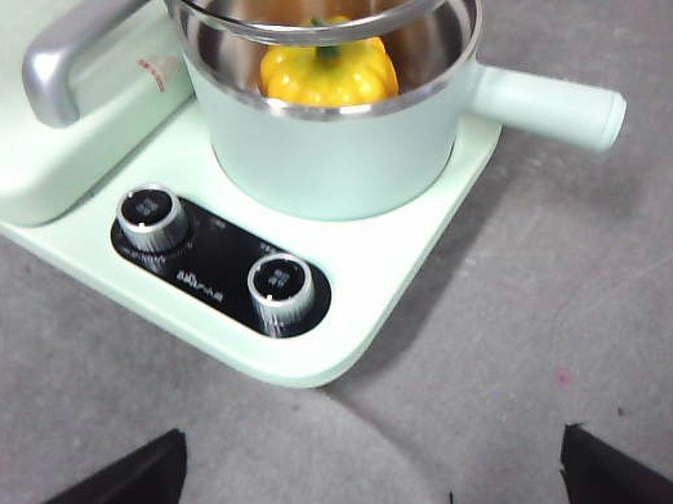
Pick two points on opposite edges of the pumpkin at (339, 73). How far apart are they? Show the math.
Physical size: about 7.7 cm
Edges: (261, 81), (393, 69)
Size in pixels = sqrt((393 - 261)^2 + (81 - 69)^2) = 133 px
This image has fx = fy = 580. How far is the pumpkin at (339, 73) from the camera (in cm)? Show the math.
Depth = focal length * physical size / size in pixels = 580 * 7.7 / 133 = 33.6 cm
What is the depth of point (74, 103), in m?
0.318
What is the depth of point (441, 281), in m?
0.388
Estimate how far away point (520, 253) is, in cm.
40.0
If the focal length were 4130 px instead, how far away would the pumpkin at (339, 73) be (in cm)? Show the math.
Depth = focal length * physical size / size in pixels = 4130 * 7.7 / 133 = 239.1 cm
